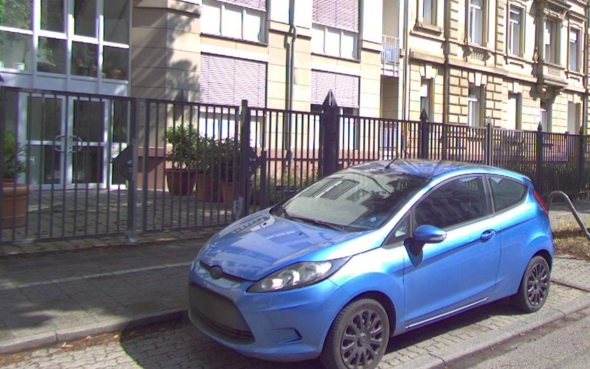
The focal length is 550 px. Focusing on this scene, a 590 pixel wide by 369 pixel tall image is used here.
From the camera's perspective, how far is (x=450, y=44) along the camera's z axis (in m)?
21.0

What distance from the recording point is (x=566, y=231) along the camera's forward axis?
8715 millimetres

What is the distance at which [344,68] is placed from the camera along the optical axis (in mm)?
17918

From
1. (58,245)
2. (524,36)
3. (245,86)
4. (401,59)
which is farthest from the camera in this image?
(524,36)

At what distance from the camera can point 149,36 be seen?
14307mm

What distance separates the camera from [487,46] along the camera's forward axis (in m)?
22.4

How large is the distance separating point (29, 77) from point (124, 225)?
21.5ft

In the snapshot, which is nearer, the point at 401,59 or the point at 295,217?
the point at 295,217

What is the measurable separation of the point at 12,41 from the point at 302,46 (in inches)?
299

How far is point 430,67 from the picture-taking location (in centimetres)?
2052

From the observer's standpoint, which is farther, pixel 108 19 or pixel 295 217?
pixel 108 19

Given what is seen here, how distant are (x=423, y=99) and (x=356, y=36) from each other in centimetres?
430

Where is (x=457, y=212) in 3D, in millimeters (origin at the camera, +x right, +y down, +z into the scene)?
(1566, 258, 5215)

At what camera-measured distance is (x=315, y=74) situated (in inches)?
681

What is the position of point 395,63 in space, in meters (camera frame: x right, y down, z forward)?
(3.61, -4.18, 19.40)

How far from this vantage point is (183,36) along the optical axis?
573 inches

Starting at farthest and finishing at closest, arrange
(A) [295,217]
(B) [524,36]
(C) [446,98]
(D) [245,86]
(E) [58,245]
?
(B) [524,36] → (C) [446,98] → (D) [245,86] → (E) [58,245] → (A) [295,217]

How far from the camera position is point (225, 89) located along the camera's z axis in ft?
50.7

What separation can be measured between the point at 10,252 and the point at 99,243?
1.11 m

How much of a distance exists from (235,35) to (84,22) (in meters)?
4.47

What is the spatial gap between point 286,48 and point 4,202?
9673mm

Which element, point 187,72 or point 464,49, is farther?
point 464,49

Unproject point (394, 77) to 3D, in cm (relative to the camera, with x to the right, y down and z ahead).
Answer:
(364, -375, 1968)
